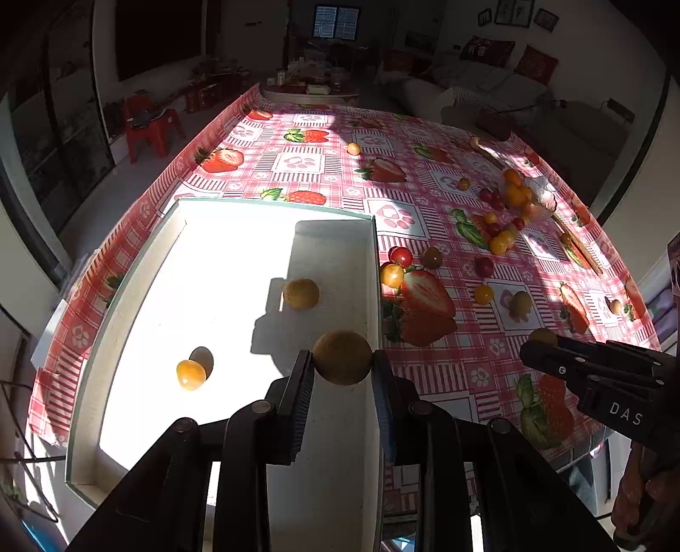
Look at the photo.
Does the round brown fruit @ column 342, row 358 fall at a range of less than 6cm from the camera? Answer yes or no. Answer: no
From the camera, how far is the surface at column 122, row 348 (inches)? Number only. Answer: 6.2
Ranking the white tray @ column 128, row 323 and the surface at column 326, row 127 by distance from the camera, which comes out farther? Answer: surface at column 326, row 127
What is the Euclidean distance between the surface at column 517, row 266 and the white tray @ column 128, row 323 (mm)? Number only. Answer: 434
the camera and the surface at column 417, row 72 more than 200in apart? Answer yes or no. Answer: no
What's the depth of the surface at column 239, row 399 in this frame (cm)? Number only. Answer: 15.9
